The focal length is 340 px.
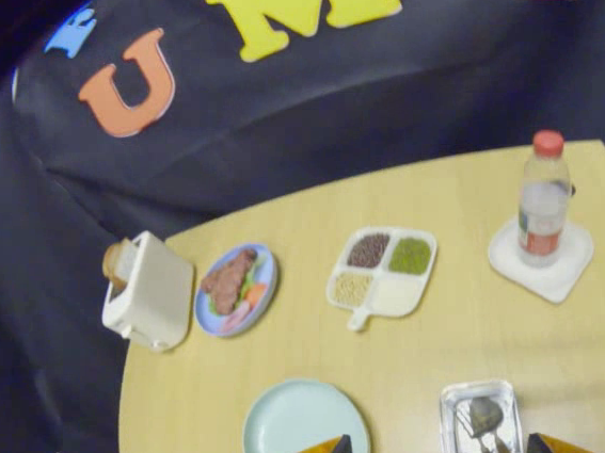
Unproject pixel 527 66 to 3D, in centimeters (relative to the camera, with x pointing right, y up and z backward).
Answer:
(39.9, 42.1, -53.7)

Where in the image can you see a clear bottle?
(544, 204)

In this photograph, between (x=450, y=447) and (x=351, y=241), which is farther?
(x=351, y=241)

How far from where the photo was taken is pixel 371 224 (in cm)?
62.5

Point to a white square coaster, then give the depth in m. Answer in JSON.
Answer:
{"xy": [542, 262], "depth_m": 0.371}

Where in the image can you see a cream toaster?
(148,291)

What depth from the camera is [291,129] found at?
77.9 cm

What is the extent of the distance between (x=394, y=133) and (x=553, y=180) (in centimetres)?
48.9

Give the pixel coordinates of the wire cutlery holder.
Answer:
(481, 425)

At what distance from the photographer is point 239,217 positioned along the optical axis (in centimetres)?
89.6

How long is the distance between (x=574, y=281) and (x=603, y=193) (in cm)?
23.6

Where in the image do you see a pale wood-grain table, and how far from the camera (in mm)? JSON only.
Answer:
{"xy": [439, 353], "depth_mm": 377}

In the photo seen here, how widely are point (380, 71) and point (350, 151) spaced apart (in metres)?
0.232

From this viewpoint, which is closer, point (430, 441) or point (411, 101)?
point (430, 441)

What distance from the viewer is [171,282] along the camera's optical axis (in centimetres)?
68.3

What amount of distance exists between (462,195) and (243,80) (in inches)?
22.07

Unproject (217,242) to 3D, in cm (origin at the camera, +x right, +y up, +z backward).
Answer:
(-22.2, -3.5, -86.3)

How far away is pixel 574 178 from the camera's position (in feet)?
1.562

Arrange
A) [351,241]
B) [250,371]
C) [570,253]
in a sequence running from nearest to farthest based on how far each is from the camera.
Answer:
[570,253] → [250,371] → [351,241]

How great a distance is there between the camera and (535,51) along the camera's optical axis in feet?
1.662

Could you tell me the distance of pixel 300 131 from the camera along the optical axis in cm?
78.1

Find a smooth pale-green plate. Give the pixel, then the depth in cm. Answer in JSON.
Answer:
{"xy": [295, 422], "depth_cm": 40.4}

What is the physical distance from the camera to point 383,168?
81.2 cm
